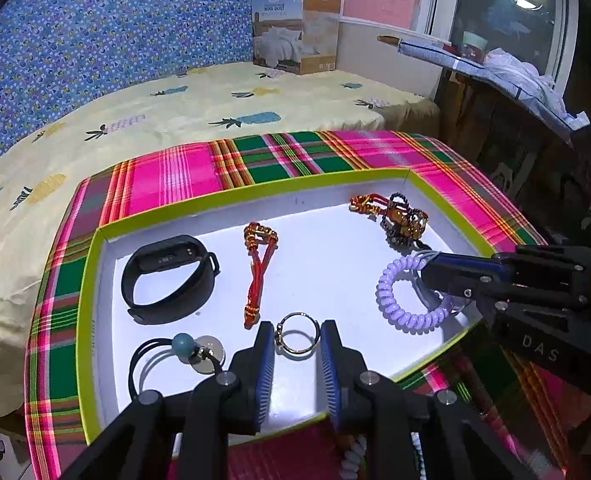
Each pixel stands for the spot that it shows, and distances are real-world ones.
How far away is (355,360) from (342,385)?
1.6cm

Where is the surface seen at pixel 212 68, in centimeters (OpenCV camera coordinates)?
(-43.4, -92.3, 110.6)

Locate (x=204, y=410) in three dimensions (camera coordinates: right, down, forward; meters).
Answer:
(-0.027, 0.049, 0.060)

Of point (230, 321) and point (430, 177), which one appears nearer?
point (230, 321)

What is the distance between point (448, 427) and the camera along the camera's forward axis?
0.048 meters

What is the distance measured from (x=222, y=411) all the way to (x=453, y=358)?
0.484 ft

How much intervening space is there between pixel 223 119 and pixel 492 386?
69.3 centimetres

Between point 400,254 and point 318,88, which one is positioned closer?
point 400,254

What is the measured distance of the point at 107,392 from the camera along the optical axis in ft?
0.304

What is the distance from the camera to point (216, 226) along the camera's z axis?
19.0 centimetres

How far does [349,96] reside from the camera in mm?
858

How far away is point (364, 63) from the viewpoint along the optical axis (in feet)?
3.778

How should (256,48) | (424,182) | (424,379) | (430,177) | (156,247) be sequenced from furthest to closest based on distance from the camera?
(256,48), (430,177), (424,182), (156,247), (424,379)

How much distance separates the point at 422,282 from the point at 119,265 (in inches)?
8.92

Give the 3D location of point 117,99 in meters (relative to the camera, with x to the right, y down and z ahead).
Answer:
(-0.747, -0.619, 0.784)

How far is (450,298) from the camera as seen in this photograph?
5.85 inches

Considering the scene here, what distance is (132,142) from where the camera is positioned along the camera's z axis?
0.480m

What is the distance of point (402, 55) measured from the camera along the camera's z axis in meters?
0.983

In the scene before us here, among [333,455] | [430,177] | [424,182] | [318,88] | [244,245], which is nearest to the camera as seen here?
[333,455]

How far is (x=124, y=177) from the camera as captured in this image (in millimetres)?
242

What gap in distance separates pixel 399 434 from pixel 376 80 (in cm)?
150.7

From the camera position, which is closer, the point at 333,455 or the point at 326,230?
the point at 333,455

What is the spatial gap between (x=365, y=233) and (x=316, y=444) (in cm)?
15.8
